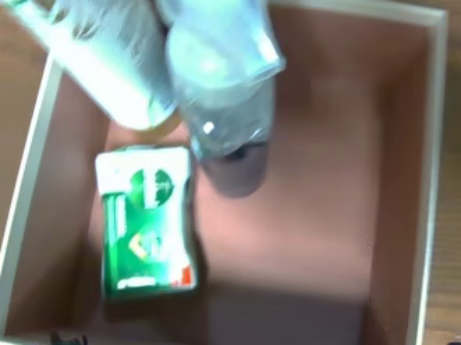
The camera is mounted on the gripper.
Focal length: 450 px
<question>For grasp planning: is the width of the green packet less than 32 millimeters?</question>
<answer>no</answer>
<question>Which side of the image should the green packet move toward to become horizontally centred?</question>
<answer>right</answer>
